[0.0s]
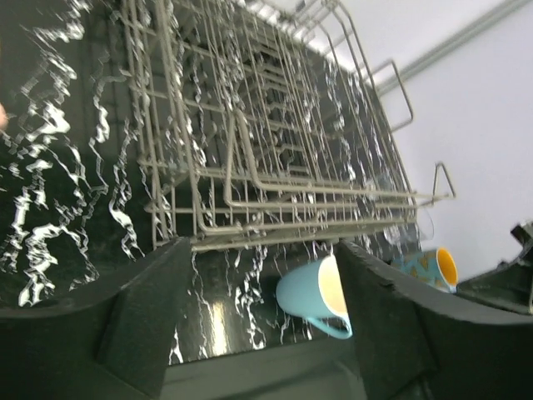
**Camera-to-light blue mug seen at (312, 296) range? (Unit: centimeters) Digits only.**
44.7

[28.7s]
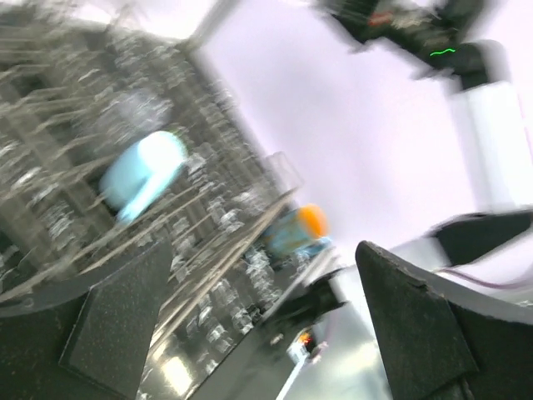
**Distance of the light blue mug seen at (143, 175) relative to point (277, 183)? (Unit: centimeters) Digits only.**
51.5

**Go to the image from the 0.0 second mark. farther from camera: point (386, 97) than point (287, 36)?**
yep

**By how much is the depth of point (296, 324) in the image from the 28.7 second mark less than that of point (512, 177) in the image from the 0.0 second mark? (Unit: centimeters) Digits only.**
12.5

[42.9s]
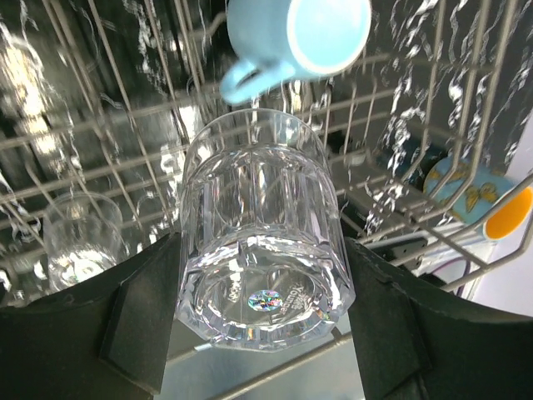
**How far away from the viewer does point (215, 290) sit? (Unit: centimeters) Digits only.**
11.7

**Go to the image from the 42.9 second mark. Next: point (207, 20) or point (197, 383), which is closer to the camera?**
point (207, 20)

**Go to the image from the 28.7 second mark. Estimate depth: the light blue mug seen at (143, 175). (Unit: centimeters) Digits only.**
44.8

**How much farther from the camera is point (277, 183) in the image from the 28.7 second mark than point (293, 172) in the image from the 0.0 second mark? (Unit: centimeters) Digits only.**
28.2

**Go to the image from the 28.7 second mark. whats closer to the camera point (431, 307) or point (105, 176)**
point (431, 307)

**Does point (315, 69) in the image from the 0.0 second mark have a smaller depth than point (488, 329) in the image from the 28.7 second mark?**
nope

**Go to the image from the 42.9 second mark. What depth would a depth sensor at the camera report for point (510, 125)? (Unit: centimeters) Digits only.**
51.6

